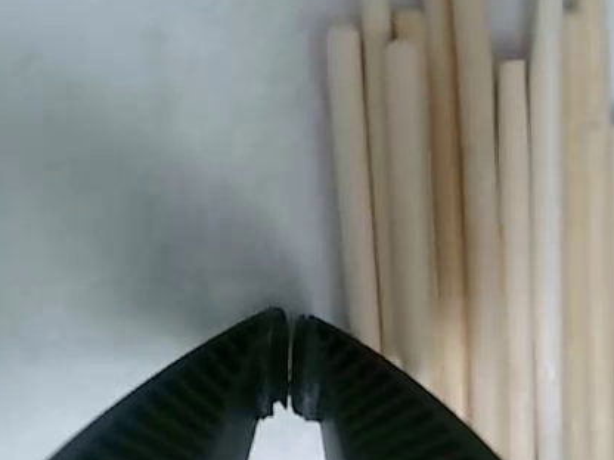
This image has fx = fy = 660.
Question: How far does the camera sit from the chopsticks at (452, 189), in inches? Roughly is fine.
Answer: 5 inches.

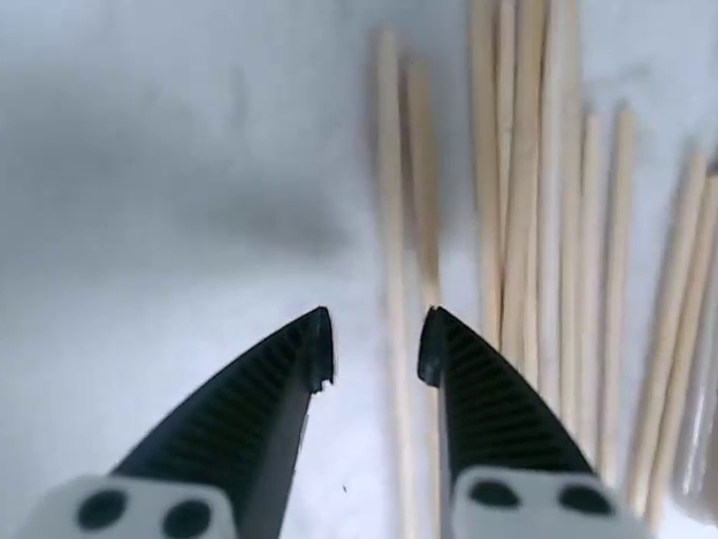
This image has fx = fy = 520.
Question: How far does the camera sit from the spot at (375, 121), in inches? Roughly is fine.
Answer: 6 inches.

